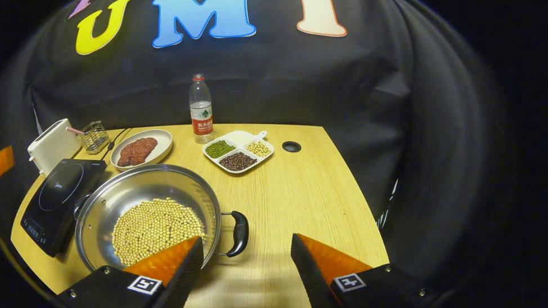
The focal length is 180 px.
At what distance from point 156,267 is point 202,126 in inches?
17.87

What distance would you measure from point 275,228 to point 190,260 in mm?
217

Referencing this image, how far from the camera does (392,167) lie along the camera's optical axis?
64.8 cm

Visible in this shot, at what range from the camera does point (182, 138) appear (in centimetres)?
53.1

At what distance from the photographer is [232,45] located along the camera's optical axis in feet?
1.458

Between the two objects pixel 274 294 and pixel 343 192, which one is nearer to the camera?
pixel 274 294

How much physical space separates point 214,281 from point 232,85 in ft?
1.906

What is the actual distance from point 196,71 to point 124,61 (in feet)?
0.960

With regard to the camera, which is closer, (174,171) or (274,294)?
(274,294)

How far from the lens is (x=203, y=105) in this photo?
0.438 m

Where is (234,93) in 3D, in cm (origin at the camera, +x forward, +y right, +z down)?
(55.5, -12.4, -22.8)

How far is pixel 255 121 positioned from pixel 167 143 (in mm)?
311

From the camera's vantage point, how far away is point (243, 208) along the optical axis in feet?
1.058

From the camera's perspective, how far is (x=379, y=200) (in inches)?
28.71

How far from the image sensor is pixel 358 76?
51.9cm

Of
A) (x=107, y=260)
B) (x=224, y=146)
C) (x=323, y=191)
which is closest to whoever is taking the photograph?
(x=107, y=260)

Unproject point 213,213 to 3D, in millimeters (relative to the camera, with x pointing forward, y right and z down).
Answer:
(242, -87, 100)

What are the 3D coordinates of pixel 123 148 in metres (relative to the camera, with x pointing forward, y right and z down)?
(0.418, -0.462, -0.031)

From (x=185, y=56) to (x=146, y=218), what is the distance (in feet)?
1.742

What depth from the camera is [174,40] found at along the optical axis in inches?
15.46

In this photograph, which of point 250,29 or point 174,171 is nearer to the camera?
point 174,171

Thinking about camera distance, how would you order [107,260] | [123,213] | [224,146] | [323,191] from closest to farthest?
1. [107,260]
2. [123,213]
3. [323,191]
4. [224,146]

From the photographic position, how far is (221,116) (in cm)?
60.3
